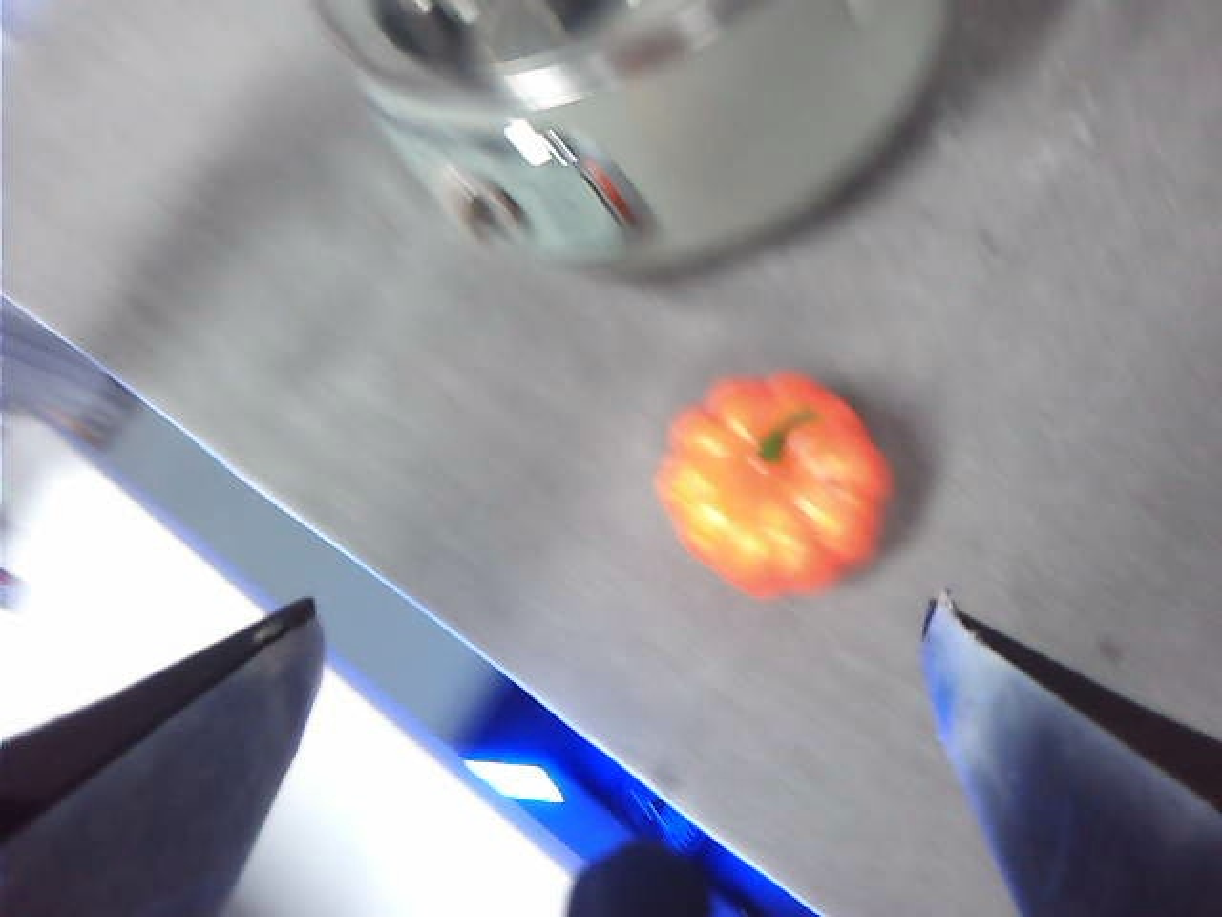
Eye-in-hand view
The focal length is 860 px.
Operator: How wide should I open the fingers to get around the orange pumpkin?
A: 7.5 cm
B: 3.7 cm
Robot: A
